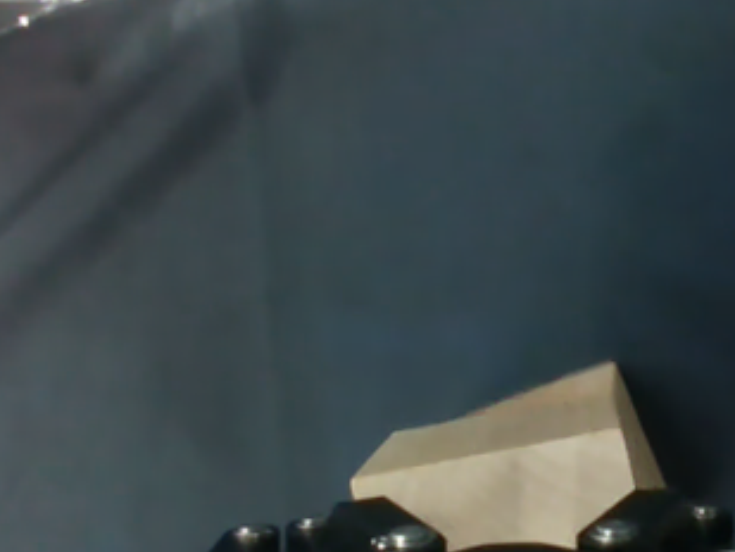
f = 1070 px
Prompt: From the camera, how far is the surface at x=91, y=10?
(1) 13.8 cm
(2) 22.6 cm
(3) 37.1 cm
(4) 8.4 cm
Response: 3

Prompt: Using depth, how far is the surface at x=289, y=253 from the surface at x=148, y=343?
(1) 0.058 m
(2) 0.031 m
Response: 1

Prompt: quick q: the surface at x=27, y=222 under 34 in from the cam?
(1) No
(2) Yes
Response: 2

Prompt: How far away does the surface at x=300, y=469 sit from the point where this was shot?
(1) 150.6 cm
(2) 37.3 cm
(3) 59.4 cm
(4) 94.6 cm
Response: 2

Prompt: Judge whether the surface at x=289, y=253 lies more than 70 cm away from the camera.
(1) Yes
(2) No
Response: 2

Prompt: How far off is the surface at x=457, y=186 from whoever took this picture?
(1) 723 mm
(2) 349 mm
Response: 2

